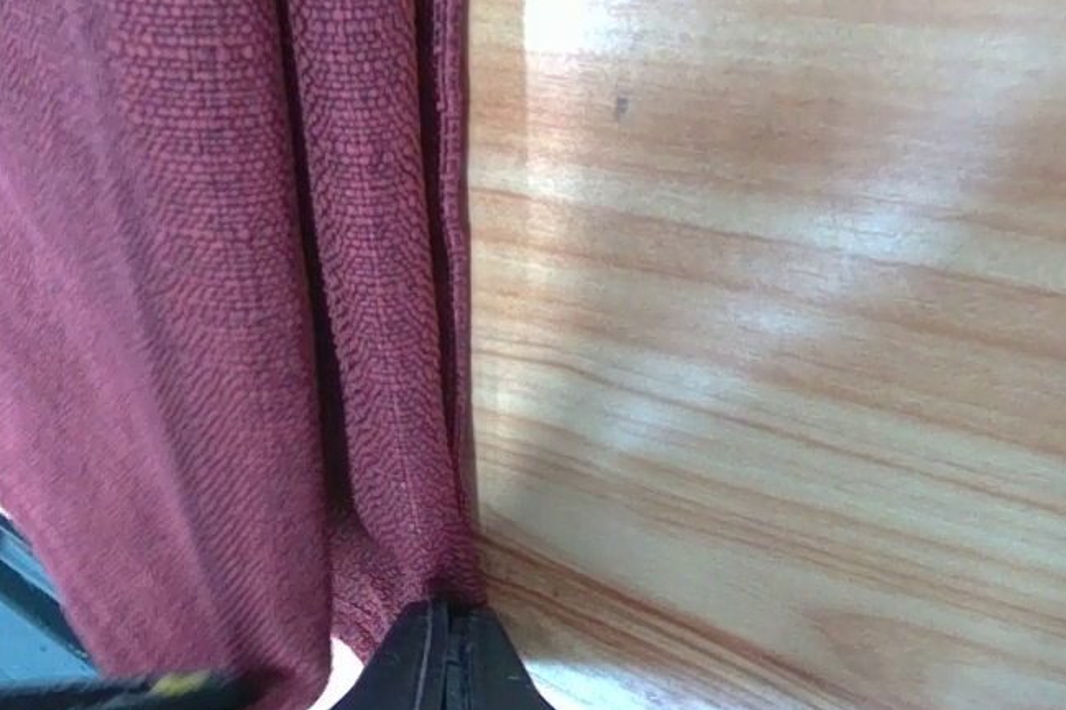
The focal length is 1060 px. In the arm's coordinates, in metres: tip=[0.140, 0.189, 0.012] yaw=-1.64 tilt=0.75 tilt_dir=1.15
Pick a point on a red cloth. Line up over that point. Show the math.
Red cloth: at (84, 132)
Spot straight below the gripper: (462, 609)
Error right in the image ≈ -0.059 m
Error up in the image ≈ 0.058 m
Image right, in the arm's axes = (cos(yaw), sin(yaw)) = (cos(-1.64), sin(-1.64)) = (-0.069, -0.998)
Image up, in the arm's axes = (-sin(yaw), cos(yaw)) = (0.998, -0.069)
Move = error right * image right + error up * image up = -0.059 * (-0.069, -0.998) + 0.058 * (0.998, -0.069) = (0.062, 0.055) m
Target = tip + move = (0.140, 0.189) + (0.062, 0.055) = (0.202, 0.244) m
Distance to move = sqrt(0.062^2 + 0.055^2) = 0.083 m
Lined up to begin with (within 0.02 m)? 0.083 >= 0.02, so no
